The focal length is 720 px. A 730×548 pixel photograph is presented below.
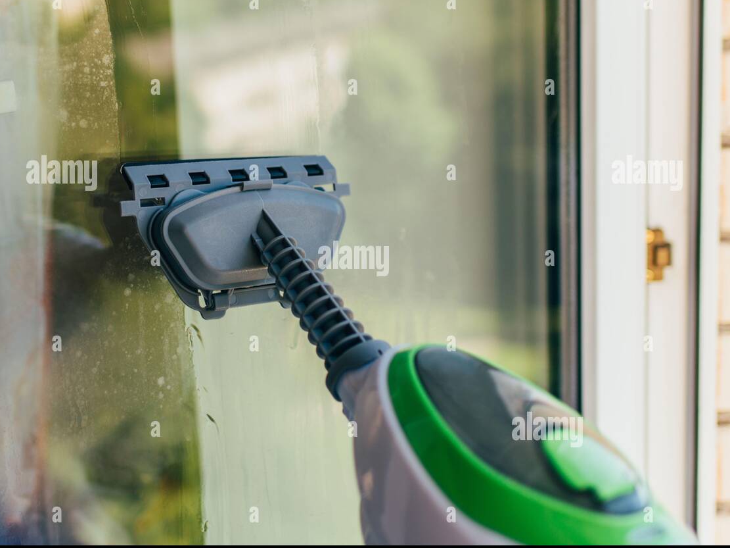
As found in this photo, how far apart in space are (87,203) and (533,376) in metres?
0.51

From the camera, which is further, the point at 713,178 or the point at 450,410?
the point at 713,178

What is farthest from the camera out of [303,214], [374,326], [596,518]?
[374,326]

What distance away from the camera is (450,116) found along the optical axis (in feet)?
2.47

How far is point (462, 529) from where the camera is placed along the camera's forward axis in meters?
0.34

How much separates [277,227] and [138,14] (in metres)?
0.25

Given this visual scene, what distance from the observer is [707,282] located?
0.78m

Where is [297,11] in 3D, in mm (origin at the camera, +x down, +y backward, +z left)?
(-250, -688, 65)

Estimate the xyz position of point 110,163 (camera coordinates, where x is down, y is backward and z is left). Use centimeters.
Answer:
(-10, -65, 23)

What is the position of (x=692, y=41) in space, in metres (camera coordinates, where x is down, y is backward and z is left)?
(-0.24, -0.75, -0.34)

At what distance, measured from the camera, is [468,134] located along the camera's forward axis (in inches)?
29.9

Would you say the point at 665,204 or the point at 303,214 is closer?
the point at 303,214

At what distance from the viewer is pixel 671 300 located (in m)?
0.79

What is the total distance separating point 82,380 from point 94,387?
1 centimetres

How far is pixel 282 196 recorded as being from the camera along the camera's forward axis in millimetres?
585

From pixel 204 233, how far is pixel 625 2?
1.61 feet

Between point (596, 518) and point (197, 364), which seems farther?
point (197, 364)

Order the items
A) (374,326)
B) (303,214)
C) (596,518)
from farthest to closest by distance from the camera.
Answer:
(374,326) → (303,214) → (596,518)

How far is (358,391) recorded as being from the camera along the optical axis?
1.38 feet

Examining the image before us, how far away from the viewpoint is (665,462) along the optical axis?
2.65 feet

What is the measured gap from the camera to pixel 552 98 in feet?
2.53

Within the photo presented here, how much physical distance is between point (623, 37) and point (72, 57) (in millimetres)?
533

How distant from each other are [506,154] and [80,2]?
0.44 meters
